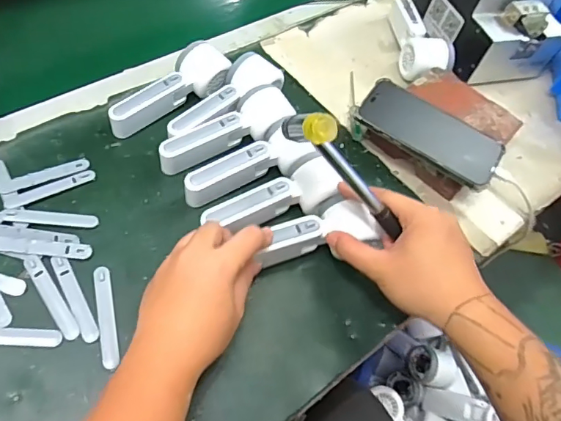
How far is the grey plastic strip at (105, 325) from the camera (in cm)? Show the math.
Opposite edges: (99, 266), (112, 370)
Real size ~ 9.7 cm
Apparent size = sqrt((112 - 99)**2 + (370 - 266)**2) = 105 px
Focal length ~ 470 px
Depth = focal length * real size / apparent size = 470 * 9.7 / 105 = 43.4 cm
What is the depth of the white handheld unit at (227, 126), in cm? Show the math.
Opposite edges: (160, 169), (286, 97)
Real size ~ 16.8 cm
Apparent size = sqrt((286 - 160)**2 + (169 - 97)**2) = 145 px
Depth = focal length * real size / apparent size = 470 * 16.8 / 145 = 54.5 cm
